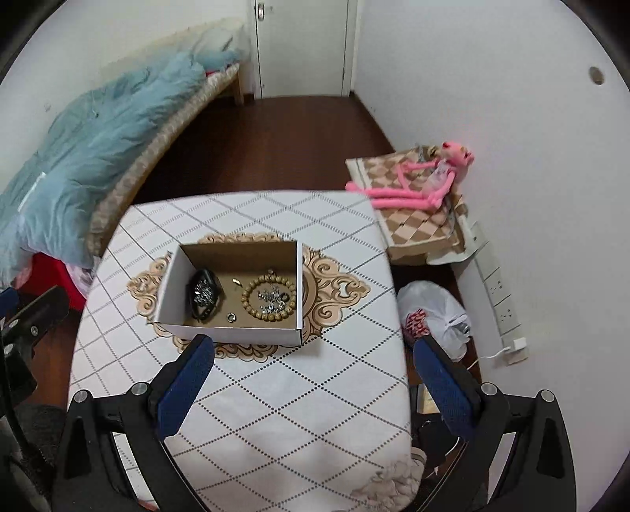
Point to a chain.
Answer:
(204, 293)

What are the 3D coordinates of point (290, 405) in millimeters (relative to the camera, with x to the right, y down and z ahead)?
(-28, 170, 266)

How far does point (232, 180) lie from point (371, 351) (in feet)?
3.83

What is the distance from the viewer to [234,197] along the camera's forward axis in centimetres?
46.1

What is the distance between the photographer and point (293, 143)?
139.9cm

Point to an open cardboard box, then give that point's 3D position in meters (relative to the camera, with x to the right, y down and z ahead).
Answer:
(232, 331), at (-0.091, 0.071, 0.257)

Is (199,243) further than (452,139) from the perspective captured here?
No

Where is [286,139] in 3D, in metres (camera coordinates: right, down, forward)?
(-0.177, -0.842, 1.432)

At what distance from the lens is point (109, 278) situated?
1.158 feet

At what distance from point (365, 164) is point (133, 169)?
0.85 meters

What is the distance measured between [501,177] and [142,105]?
1251 mm

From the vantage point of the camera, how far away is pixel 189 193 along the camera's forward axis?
1135mm

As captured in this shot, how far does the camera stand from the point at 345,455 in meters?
0.23

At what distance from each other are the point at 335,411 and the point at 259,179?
1.17m

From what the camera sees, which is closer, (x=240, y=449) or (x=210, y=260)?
(x=240, y=449)

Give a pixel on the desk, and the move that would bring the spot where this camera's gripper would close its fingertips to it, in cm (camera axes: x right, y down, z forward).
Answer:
[244,394], offset (-8.9, 12.4, 14.2)

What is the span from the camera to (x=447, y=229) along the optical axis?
725 mm

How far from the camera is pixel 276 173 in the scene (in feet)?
3.99

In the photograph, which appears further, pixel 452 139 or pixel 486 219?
pixel 452 139

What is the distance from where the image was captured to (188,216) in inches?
17.13
